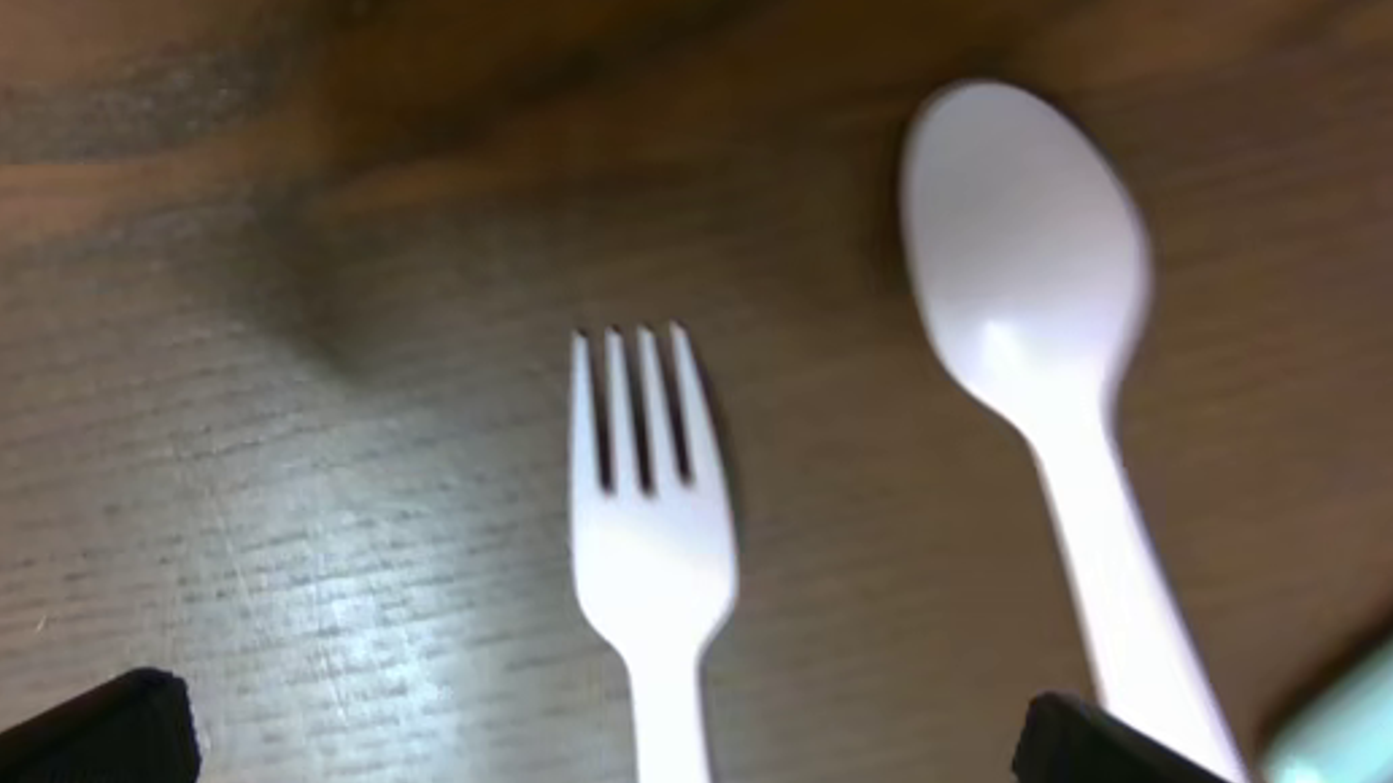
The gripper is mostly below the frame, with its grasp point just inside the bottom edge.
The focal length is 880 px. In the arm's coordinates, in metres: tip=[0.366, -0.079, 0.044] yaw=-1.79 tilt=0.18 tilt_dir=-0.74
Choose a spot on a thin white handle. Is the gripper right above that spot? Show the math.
Thin white handle: pixel (1154, 689)
Spot straight below the gripper: (570, 568)
Offset right in the image ≈ 0.108 m
Offset up in the image ≈ -0.030 m
Image right, in the arm's axes = (cos(yaw), sin(yaw)) = (cos(-1.79), sin(-1.79)) = (-0.217, -0.976)
Image up, in the arm's axes = (-sin(yaw), cos(yaw)) = (0.976, -0.217)
Move = offset right × image right + offset up × image up = 0.108 × (-0.217, -0.976) + (-0.030) × (0.976, -0.217) = (-0.053, -0.099) m
Goal = tip + move = (0.366, -0.079) + (-0.053, -0.099) = (0.313, -0.178) m
Distance to move = √((-0.053)² + (-0.099)²) = 0.112 m
Lined up (within 0.02 m)? 0.112 ≥ 0.02, so no
